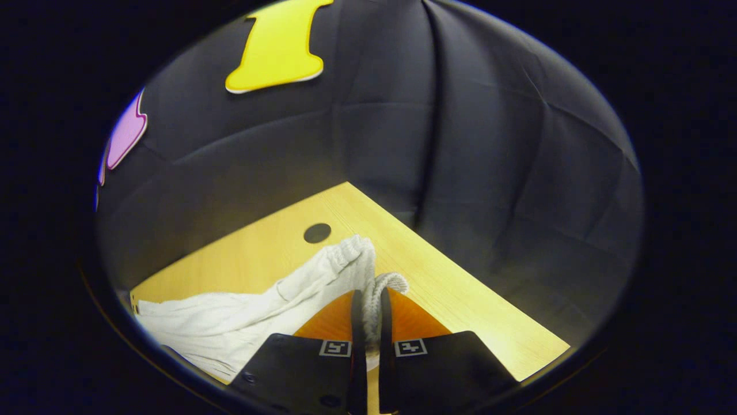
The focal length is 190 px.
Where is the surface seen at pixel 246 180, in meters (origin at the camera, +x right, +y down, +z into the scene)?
(-0.238, -0.070, 0.293)

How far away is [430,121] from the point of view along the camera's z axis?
0.392 m

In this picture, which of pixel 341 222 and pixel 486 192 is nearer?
pixel 341 222

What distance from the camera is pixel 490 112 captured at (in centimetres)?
30.4

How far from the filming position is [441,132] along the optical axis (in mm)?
394

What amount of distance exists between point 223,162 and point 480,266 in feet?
2.847

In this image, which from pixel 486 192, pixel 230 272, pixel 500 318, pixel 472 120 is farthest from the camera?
pixel 486 192

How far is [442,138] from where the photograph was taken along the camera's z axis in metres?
0.401

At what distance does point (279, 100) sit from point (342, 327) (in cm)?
34.6

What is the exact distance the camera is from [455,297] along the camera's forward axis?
198 mm

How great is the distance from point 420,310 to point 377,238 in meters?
0.215

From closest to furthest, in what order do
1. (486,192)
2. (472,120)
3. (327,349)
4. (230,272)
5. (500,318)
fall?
(327,349) < (500,318) < (230,272) < (472,120) < (486,192)

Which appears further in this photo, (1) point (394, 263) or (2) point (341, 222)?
(2) point (341, 222)

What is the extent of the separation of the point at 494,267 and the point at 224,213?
0.906 metres

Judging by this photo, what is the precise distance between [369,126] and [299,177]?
208 mm

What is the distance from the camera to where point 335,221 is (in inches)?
14.15

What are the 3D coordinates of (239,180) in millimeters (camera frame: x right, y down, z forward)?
(-248, -68, 284)

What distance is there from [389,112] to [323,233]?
337mm

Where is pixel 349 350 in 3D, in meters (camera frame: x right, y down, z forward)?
(-0.009, 0.066, 0.057)

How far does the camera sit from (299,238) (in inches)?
12.87

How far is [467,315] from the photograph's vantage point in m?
0.171

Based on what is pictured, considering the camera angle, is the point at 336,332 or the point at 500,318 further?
the point at 500,318

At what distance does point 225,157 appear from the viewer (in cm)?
23.2
